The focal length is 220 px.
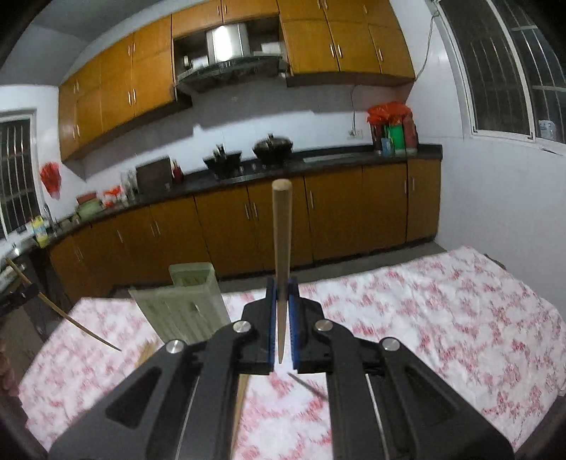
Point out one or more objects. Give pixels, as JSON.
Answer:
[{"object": "white wall", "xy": [495, 219]}]

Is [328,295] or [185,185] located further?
[185,185]

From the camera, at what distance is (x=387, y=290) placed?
0.396 meters

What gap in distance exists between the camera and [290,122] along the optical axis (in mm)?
1752

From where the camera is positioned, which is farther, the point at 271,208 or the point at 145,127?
the point at 145,127

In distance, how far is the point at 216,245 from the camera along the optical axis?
152.0 cm

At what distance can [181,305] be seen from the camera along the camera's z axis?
0.262 meters

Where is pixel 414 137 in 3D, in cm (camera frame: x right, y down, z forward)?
(118.6, -83.4, 155.7)

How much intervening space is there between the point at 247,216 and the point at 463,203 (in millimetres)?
1613

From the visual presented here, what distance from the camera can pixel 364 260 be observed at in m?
1.608

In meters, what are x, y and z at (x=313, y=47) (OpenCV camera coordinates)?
(0.246, -1.401, 1.205)

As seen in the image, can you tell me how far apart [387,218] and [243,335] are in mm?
1652

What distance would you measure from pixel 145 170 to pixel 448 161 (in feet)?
8.805

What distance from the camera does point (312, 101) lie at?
1689 millimetres

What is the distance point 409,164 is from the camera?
4.470 feet

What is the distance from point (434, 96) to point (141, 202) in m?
2.456

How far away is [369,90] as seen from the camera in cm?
164.8

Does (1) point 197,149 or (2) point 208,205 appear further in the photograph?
(1) point 197,149
